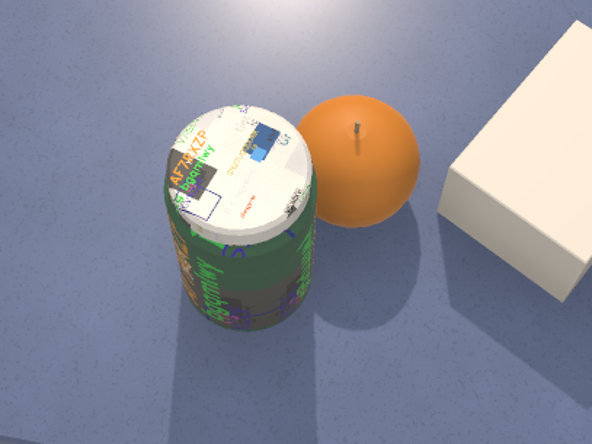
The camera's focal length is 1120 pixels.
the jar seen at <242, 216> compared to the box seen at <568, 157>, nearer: The jar
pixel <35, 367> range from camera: 59.2 cm
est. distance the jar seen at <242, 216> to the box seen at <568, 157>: 19.2 cm
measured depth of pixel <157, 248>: 62.0 cm
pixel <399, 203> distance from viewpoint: 59.0 cm
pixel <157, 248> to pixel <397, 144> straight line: 14.6 cm
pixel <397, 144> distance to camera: 57.9 cm
